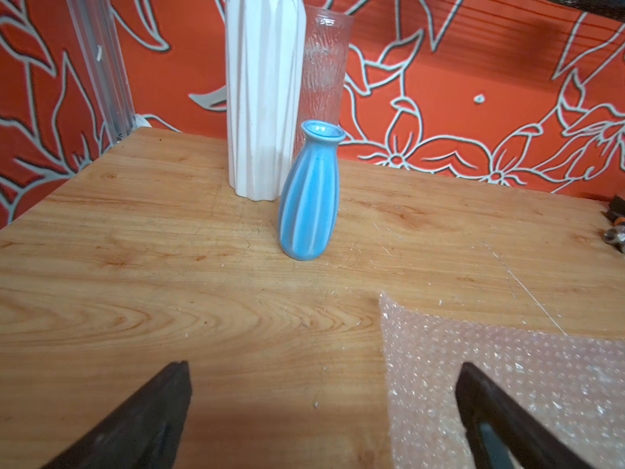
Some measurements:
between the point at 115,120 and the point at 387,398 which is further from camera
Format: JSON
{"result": "point at 115,120"}
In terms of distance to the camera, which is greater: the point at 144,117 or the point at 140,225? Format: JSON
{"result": "point at 144,117"}
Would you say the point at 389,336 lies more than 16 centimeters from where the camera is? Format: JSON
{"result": true}
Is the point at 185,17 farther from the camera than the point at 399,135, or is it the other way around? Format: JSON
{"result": "point at 399,135"}
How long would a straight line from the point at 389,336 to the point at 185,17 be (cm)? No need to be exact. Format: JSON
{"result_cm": 48}
